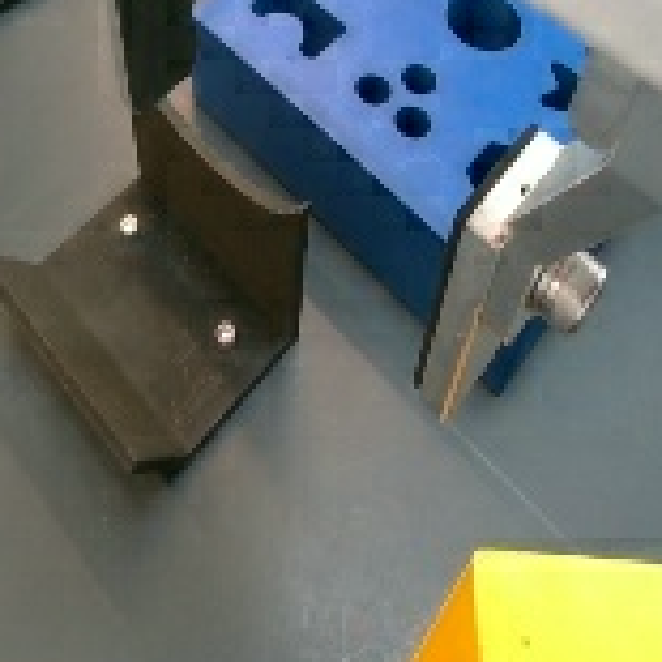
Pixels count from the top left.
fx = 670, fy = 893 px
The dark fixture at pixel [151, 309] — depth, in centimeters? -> About 33.5 cm.
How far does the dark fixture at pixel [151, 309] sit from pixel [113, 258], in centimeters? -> ~3.4 cm
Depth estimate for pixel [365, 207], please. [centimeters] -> The depth is 34.7 cm.
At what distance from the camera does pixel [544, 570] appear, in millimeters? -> Its depth is about 144 mm.
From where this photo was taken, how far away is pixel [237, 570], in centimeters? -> About 28.9 cm from the camera.
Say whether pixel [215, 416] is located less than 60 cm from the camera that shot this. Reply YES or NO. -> YES.
